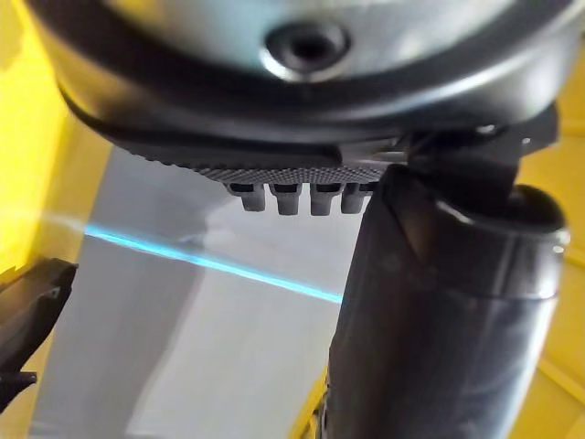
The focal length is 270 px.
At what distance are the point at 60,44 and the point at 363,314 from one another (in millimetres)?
73

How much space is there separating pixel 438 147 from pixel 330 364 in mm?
62

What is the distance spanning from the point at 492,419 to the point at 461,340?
0.062ft

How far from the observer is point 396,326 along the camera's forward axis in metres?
0.056

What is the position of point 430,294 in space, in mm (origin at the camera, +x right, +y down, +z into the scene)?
(23, 11, 50)

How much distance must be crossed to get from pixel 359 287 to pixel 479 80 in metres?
0.045

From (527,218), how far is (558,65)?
2.5cm

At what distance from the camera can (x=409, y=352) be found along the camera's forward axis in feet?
0.178

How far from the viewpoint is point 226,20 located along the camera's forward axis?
0.040m

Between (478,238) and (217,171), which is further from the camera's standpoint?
(217,171)

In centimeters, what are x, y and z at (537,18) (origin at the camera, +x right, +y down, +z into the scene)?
(3.4, -3.2, 4.0)

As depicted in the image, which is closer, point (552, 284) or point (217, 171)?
point (552, 284)

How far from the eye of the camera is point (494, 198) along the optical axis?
0.168 feet

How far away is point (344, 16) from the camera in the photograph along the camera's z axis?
0.132ft

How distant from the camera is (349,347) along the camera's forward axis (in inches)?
2.64

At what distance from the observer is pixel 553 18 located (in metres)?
0.040

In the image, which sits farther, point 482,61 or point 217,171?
point 217,171

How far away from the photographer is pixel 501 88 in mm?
45

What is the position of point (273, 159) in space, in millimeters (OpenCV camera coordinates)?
(-7, -17, 63)

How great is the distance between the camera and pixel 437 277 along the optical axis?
50 mm

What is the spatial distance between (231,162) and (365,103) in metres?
0.035
